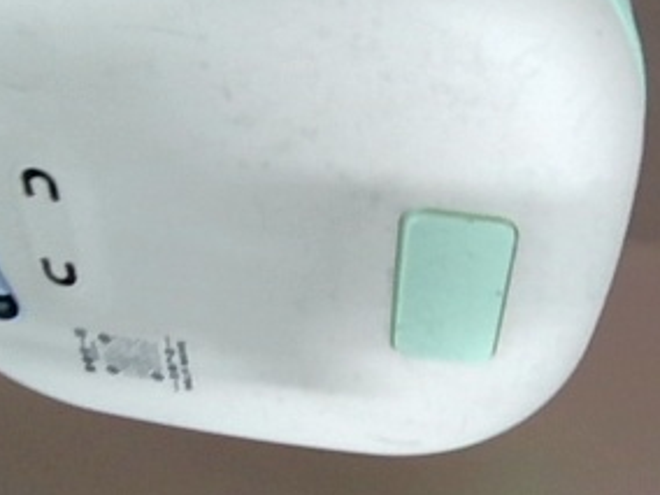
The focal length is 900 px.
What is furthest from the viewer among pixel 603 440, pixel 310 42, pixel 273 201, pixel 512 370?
pixel 603 440

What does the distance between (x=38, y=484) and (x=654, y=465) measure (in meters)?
0.407

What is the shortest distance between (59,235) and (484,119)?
0.341ft

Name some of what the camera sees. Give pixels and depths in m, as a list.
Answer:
- button (454, 287): 0.203 m

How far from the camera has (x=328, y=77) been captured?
0.179 meters

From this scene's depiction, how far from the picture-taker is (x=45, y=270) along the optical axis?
0.748 feet

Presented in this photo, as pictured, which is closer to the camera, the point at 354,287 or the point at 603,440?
the point at 354,287

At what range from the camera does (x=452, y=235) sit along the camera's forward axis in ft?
0.640

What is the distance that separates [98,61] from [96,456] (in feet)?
1.497

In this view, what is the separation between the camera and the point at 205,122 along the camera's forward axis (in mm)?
191

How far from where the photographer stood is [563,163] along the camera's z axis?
0.599 ft

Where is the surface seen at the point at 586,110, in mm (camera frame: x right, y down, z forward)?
(52, -28, 178)

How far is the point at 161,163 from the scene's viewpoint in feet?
0.656

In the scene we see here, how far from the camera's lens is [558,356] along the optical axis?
22.1 centimetres

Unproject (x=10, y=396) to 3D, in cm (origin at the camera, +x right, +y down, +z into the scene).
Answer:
(-19.2, 9.1, 57.8)

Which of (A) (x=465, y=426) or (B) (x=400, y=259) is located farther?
(A) (x=465, y=426)

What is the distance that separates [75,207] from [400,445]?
0.344ft

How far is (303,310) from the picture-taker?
217 mm
